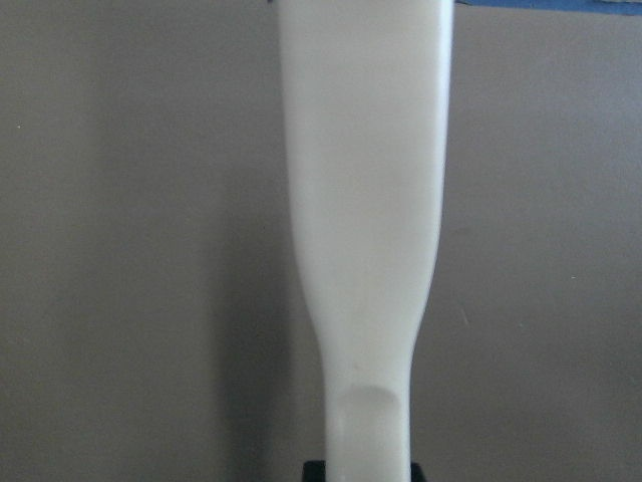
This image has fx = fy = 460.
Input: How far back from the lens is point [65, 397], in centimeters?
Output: ~34.3 centimeters.
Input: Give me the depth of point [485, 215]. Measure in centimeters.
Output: ~35.5 centimeters.
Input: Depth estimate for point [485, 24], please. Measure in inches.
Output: ~13.4 inches.
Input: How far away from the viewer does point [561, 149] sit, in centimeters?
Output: ~35.4 centimeters.
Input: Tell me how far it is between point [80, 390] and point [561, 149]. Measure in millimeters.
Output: ~405 millimeters.
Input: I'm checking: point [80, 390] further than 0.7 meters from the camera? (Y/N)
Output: N.
